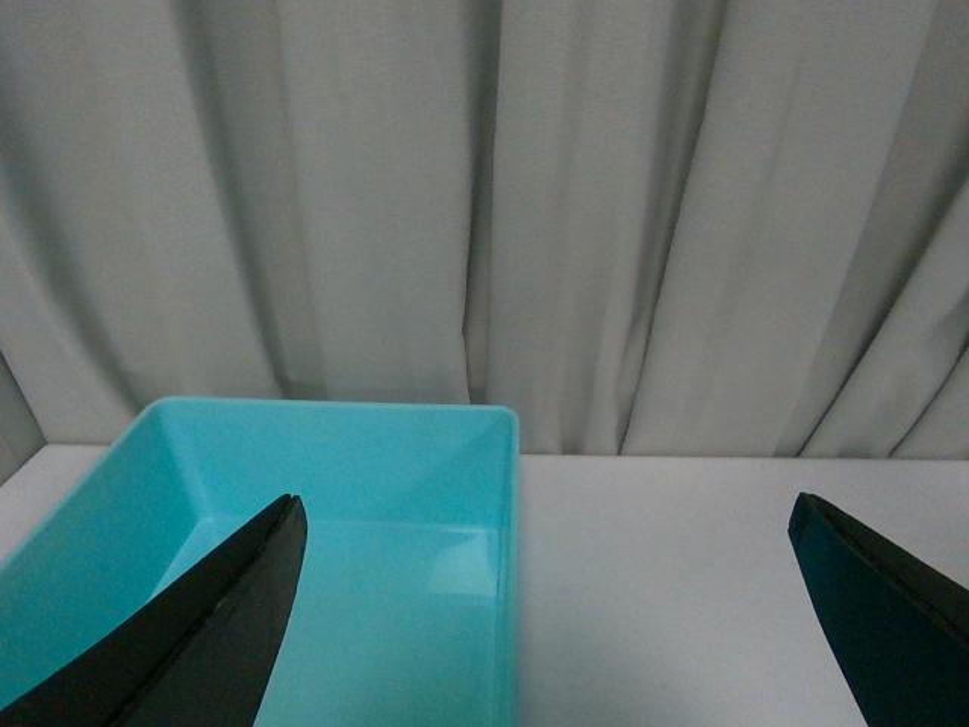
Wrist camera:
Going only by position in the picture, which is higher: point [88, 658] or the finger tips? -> the finger tips
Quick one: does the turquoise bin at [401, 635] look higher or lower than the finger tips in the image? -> lower
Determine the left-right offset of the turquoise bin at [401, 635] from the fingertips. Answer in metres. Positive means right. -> -0.058
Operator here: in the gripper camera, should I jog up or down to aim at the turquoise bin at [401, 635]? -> down
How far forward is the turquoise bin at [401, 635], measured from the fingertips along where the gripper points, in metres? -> 0.158
